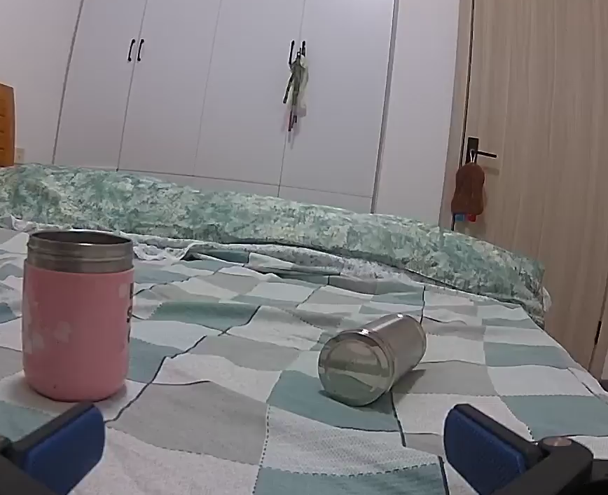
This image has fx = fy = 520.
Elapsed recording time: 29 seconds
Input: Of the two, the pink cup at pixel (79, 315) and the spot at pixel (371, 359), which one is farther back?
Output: the spot at pixel (371, 359)
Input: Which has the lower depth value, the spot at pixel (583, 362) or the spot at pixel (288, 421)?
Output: the spot at pixel (288, 421)
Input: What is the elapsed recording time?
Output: 29 seconds
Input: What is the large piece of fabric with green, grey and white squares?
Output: A bedsheet
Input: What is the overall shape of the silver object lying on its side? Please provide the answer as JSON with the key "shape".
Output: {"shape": "cylinder"}
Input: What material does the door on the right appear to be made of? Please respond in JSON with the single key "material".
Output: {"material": "wood"}
